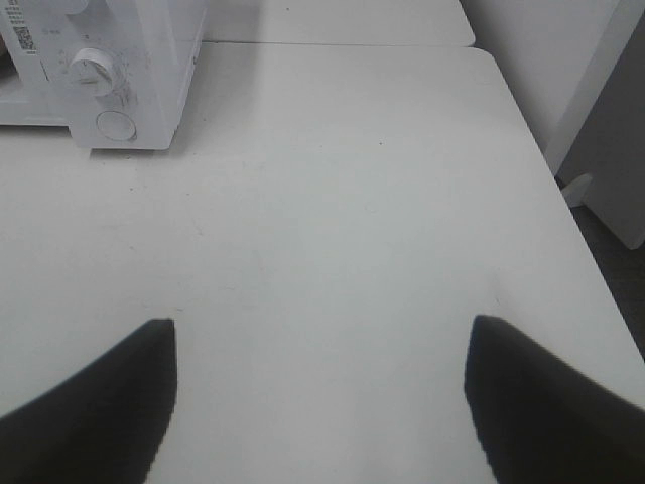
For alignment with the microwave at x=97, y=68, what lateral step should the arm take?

The arm's lateral step to align the jaws with the microwave at x=97, y=68 is 18.1 cm left.

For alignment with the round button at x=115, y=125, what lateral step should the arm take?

The arm's lateral step to align the jaws with the round button at x=115, y=125 is 19.1 cm left.

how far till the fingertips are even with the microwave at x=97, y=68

The fingertips would come level with the microwave at x=97, y=68 after a forward move of 34.5 cm.

